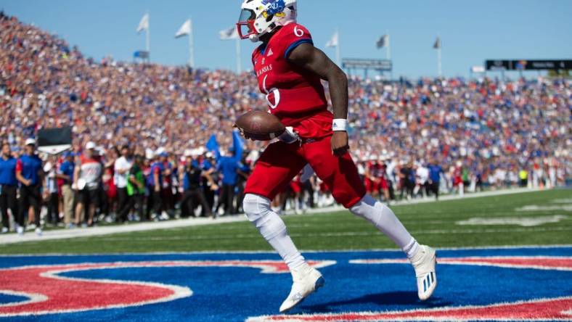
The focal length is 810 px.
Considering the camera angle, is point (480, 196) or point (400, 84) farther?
point (400, 84)

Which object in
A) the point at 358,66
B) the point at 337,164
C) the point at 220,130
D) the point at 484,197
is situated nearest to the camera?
the point at 337,164

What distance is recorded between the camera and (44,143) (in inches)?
767

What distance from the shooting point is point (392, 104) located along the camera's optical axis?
56.4m

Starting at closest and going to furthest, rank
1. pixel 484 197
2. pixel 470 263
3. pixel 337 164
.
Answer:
1. pixel 337 164
2. pixel 470 263
3. pixel 484 197

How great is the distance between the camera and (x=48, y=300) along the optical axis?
227 inches

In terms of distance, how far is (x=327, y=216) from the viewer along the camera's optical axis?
1902cm

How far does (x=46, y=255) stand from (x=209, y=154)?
13.8 meters

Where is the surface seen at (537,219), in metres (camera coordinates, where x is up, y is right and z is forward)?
(-1.05, 4.53, 14.52)

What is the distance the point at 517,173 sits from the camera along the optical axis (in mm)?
51812

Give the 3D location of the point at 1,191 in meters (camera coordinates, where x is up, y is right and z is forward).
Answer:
(-0.59, -5.46, 15.43)

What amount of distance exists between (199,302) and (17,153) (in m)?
15.0

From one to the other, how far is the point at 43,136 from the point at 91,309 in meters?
15.1

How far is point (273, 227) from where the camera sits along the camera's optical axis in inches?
198

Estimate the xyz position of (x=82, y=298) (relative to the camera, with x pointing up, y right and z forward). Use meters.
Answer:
(-0.99, -1.47, 5.82)

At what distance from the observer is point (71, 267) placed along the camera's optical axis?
27.3 feet

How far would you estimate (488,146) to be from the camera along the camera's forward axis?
53.3 metres

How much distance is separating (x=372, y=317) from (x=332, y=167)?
3.05ft

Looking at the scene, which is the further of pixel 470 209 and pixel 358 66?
pixel 358 66

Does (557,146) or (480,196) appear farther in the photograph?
(557,146)

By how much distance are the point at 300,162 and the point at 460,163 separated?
115 ft

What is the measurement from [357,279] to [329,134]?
6.57ft

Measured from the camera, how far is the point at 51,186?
18953mm
